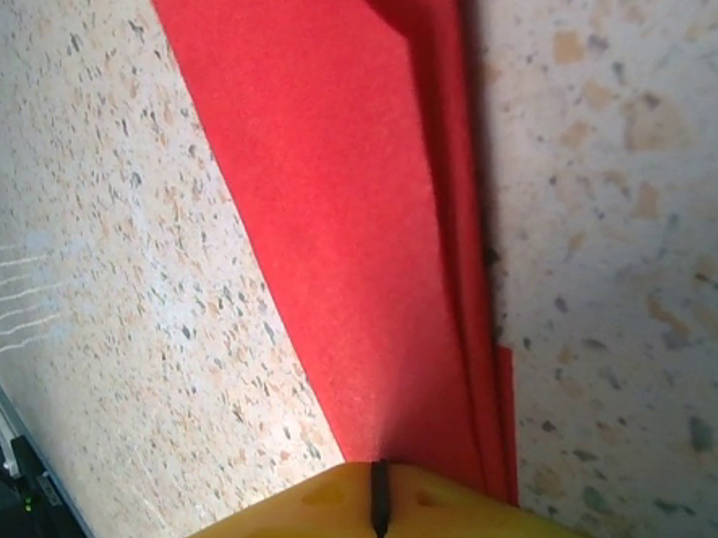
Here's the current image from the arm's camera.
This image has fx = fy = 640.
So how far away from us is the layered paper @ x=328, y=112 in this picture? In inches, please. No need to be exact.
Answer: around 3 inches
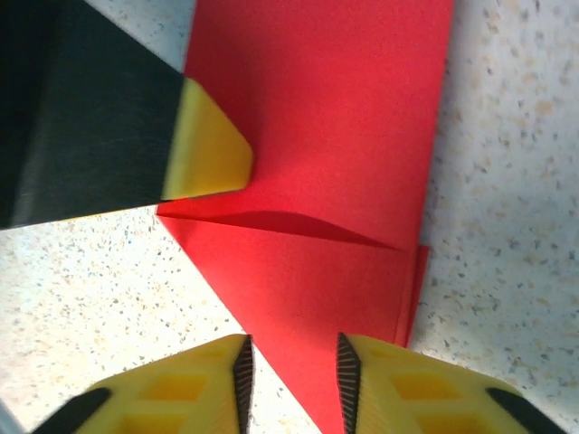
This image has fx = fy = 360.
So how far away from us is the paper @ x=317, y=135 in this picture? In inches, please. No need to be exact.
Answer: around 5 inches
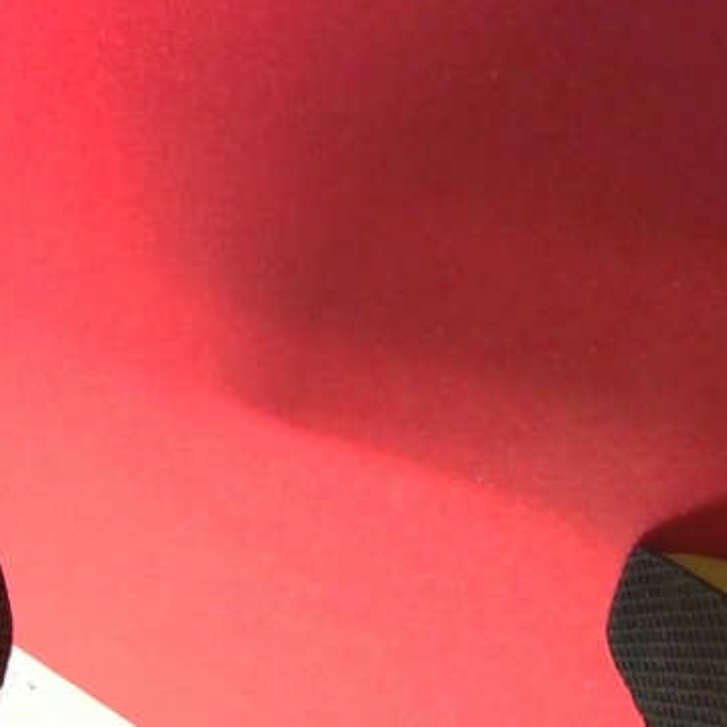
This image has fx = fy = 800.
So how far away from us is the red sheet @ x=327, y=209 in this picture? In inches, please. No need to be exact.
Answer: around 4 inches
